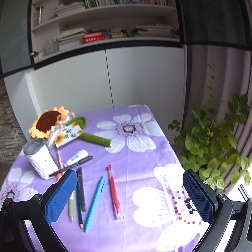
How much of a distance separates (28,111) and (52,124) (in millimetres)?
473

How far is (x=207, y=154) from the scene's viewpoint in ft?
1.702

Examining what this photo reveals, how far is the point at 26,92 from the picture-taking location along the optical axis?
2.053 feet

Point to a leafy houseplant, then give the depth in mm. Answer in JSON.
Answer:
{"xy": [212, 141], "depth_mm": 491}

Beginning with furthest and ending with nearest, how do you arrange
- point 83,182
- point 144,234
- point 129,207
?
point 83,182 > point 129,207 > point 144,234

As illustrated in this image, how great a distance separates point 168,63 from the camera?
71.8 centimetres

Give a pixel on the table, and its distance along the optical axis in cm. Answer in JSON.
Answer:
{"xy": [141, 137], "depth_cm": 40.4}

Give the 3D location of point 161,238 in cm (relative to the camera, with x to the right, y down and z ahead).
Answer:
(6.1, 19.1, 14.5)

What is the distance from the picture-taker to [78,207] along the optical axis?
211 millimetres

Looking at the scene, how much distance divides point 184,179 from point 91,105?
79.5 cm

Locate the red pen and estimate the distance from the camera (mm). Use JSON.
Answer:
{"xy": [114, 191], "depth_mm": 240}

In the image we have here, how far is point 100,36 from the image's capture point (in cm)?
61.1

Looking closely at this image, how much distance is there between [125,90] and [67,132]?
1.624 ft

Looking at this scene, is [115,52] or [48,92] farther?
[48,92]

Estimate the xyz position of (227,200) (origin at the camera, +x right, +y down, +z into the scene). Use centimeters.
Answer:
(6.7, 4.8, 5.2)

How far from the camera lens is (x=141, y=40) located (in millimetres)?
651

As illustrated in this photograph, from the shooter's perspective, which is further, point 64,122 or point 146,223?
point 64,122

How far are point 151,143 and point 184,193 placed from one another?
187 millimetres

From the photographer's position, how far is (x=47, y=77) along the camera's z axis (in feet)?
2.191

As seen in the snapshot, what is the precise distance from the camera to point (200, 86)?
711 millimetres
